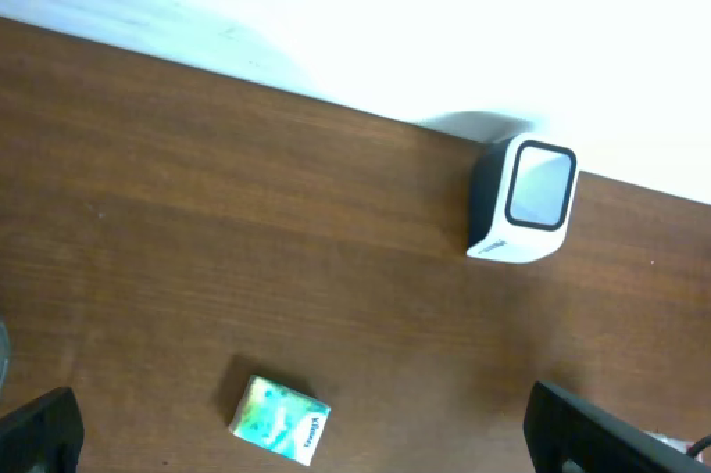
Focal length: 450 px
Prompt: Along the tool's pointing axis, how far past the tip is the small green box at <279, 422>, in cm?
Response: roughly 21.2 centimeters

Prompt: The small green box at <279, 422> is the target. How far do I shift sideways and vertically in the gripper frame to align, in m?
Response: left: 0.023 meters and down: 0.231 meters

